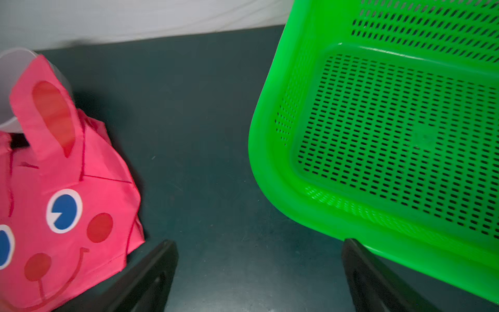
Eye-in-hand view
Where's the bright green perforated basket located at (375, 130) relative to you, gripper frame, all three ways? Round it.
=> right 16 cm, up 1 cm, forward 16 cm
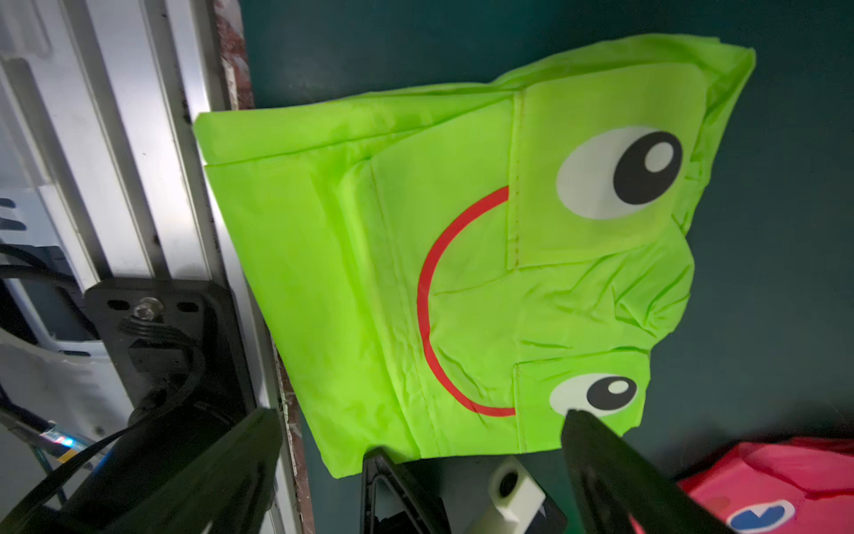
Where's the cloth located at (458, 227) relative to you, gripper frame, all three ways? Round it.
=> right 2 cm, up 4 cm, forward 7 cm
